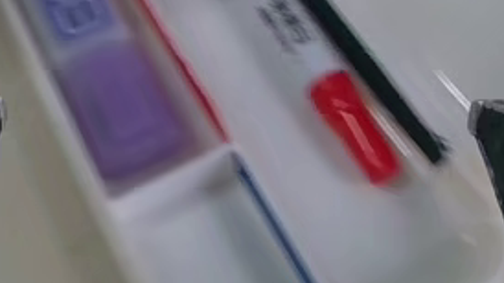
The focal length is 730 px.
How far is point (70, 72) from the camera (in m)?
0.20
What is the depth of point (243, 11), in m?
0.23
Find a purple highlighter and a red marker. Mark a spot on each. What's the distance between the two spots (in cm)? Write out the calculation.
Purple highlighter: pixel (126, 114), depth ≈ 19.6 cm
Red marker: pixel (322, 72), depth ≈ 20.7 cm
Offset in the image plane ≈ 5.6 cm
Depth offset = 20.7 - 19.6 = 1.1 cm
Straight-line distance = √(offset in the image plane² + depth offset²) = √(5.6² + 1.1²) = 5.7 cm
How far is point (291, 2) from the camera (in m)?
0.22
